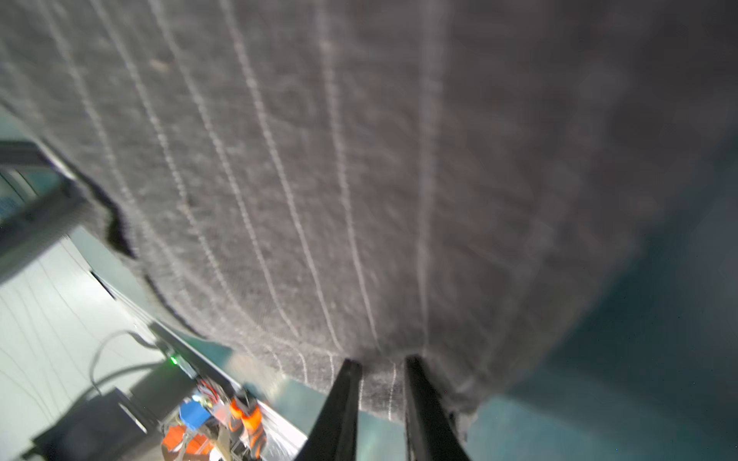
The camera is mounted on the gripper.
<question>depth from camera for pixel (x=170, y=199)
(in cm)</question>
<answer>6.6</answer>
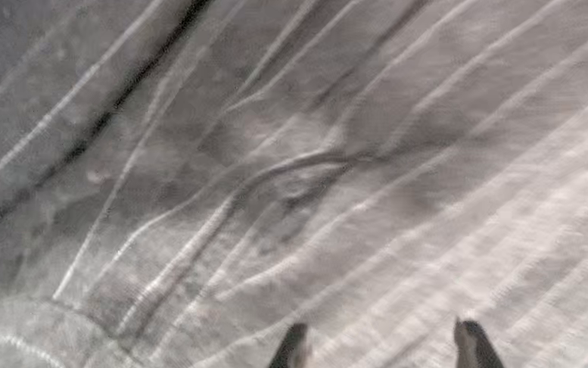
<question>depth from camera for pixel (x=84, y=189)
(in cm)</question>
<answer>11.1</answer>
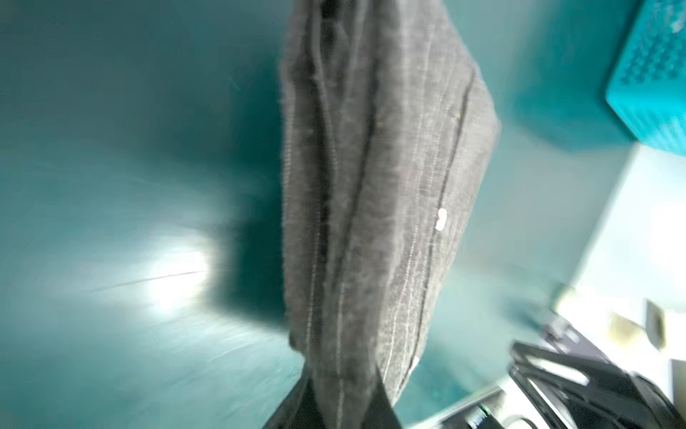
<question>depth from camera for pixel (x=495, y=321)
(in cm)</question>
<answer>38.5</answer>
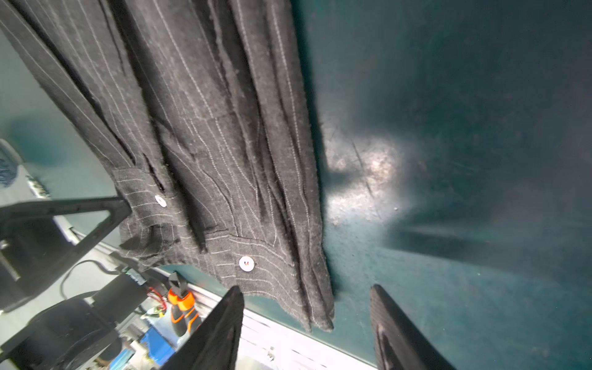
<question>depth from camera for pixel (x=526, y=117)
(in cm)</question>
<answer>6.2</answer>
